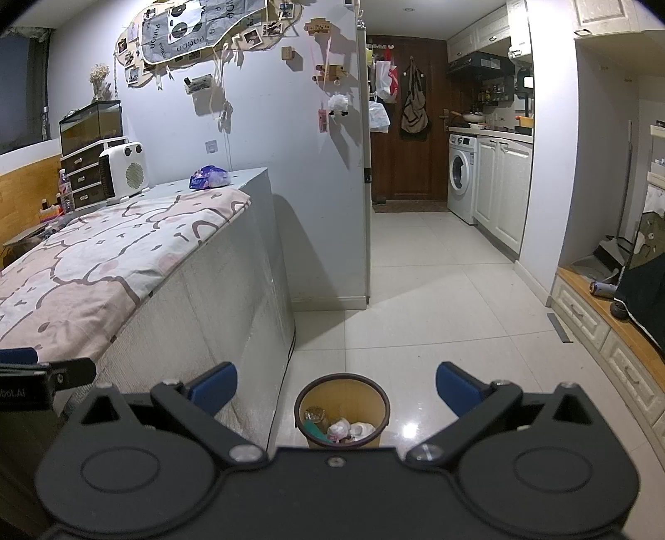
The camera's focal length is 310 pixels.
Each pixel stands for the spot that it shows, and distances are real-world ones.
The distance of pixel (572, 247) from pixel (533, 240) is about thirty-three centimetres.
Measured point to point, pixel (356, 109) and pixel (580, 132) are one hundred eleven centimetres apart.
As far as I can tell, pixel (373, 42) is two hundred fifty-two centimetres from the camera.
